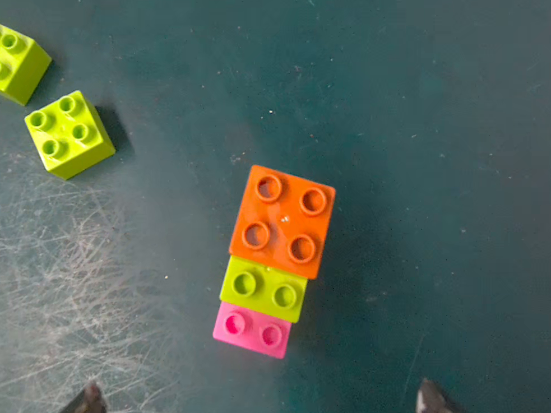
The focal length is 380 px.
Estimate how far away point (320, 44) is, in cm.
24.3
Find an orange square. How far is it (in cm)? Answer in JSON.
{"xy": [283, 220], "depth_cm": 13.7}
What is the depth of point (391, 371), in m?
0.202
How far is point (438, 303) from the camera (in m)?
0.211
